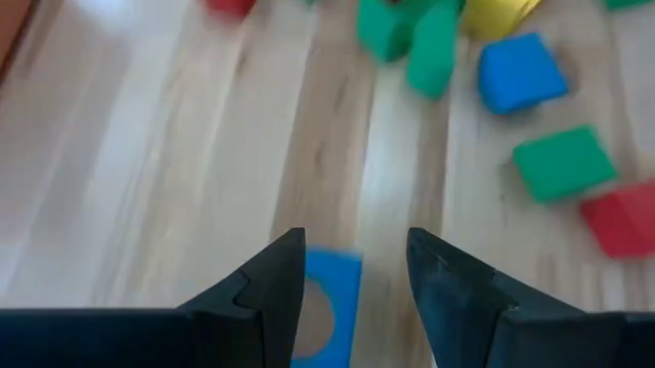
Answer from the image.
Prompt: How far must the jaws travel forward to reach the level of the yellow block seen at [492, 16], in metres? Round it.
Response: About 0.11m.

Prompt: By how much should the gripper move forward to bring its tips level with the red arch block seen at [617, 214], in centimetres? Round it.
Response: About 4cm.

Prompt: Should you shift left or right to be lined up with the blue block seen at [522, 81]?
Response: Right.

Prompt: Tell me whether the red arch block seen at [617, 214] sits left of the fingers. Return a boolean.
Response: False

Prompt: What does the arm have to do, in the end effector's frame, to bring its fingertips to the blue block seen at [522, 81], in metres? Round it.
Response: Right: 0.09m, up: 0.05m, forward: 0.08m.

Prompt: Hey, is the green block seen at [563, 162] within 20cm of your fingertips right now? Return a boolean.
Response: True

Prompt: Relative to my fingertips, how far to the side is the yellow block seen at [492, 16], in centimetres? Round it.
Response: Right: 8cm.

